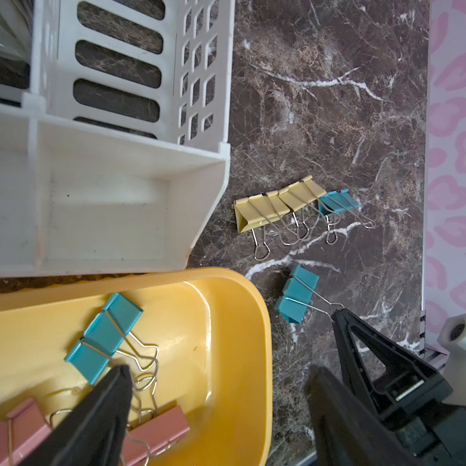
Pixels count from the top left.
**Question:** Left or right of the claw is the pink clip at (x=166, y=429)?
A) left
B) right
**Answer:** A) left

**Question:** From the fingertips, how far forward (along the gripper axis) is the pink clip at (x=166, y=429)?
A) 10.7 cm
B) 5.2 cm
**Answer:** B) 5.2 cm

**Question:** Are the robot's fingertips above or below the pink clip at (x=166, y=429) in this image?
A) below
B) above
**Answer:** B) above

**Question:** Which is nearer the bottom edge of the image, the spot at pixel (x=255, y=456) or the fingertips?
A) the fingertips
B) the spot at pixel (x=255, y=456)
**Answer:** B) the spot at pixel (x=255, y=456)

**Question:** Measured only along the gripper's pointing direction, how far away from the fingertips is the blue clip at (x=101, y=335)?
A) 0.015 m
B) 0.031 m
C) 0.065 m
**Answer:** C) 0.065 m

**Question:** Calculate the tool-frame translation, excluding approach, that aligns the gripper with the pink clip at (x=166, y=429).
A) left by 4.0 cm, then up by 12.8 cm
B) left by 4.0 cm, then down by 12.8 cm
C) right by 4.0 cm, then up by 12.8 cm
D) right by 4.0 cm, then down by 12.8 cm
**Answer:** B) left by 4.0 cm, then down by 12.8 cm

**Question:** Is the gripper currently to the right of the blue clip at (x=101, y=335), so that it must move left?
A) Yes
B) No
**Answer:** A) Yes

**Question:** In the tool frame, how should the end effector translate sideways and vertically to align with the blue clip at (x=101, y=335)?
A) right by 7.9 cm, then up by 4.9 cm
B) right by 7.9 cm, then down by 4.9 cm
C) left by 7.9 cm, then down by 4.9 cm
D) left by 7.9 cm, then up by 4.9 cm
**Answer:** C) left by 7.9 cm, then down by 4.9 cm

